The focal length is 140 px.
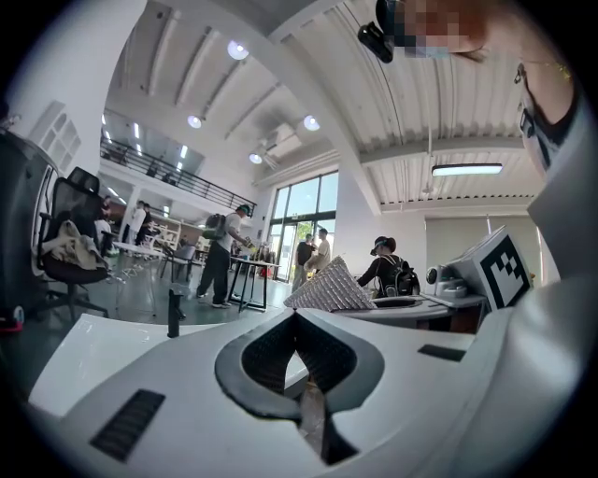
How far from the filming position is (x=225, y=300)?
6.776ft

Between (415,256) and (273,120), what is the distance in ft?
18.742

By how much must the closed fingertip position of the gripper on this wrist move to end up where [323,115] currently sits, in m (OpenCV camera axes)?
(0.286, -1.320, 1.094)

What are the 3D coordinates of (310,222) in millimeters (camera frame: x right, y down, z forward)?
(517, -444, 4862)

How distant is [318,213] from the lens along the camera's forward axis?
4.746m

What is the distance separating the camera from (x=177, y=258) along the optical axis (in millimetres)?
2290

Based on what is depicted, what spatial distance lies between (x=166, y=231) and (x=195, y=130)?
3988 millimetres

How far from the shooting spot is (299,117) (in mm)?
3646

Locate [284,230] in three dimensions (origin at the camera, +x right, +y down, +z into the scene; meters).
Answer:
(-0.446, -0.208, 5.534)

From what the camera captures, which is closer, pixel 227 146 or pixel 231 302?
pixel 231 302

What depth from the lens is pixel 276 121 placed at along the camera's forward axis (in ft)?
13.007

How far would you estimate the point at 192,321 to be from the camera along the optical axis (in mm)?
1191

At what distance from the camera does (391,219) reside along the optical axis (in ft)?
10.207

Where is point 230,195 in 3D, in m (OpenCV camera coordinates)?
(-2.921, -1.781, 5.848)

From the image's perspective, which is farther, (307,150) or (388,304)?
(307,150)

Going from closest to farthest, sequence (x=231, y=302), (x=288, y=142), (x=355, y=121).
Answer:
(x=355, y=121) < (x=231, y=302) < (x=288, y=142)

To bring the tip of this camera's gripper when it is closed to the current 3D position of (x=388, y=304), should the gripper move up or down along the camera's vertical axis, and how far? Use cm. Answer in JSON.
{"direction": "down", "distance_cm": 3.4}

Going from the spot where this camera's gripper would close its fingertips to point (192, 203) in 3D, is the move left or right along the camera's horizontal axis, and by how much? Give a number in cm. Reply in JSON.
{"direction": "left", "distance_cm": 399.5}

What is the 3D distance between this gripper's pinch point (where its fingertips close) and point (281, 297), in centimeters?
307.6

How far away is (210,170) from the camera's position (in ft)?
16.843

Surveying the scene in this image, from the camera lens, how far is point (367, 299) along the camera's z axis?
0.405ft

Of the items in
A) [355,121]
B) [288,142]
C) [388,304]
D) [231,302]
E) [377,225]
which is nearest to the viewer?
[388,304]

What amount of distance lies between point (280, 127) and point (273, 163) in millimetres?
1865

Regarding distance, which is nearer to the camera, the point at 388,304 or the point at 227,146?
the point at 388,304

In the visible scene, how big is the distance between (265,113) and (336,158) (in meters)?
2.768

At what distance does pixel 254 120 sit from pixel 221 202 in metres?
3.471

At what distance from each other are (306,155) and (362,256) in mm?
3897
